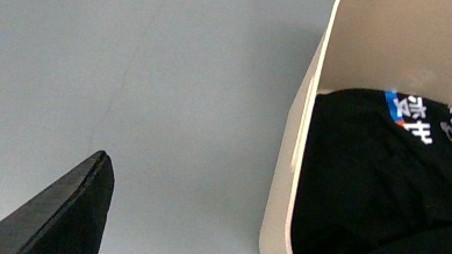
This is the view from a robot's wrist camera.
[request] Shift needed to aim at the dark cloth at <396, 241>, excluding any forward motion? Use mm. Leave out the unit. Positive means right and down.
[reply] (125, 283)
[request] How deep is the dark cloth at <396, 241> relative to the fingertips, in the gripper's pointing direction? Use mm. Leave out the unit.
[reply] 228
